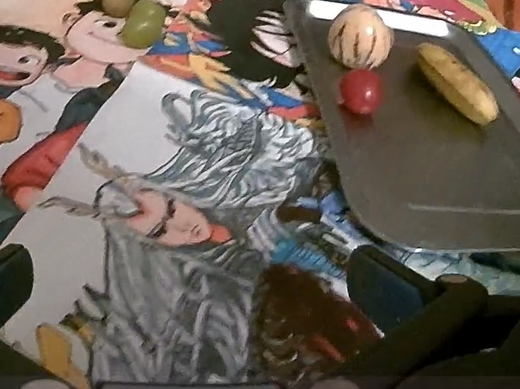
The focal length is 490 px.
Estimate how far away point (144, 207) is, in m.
0.221
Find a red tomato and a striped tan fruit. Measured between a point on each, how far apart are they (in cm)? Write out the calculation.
Red tomato: at (360, 87), depth ≈ 30.9 cm
Striped tan fruit: at (360, 39), depth ≈ 34.8 cm
Difference in the image plane ≈ 4.2 cm
Depth difference = 34.8 − 30.9 = 3.9 cm
Total distance = √(difference in the image plane² + depth difference²) = √(4.2² + 3.9²) = 5.7 cm
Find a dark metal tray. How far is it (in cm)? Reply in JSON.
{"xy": [431, 180], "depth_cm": 27.6}
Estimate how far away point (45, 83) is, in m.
0.288
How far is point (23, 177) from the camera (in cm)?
22.4
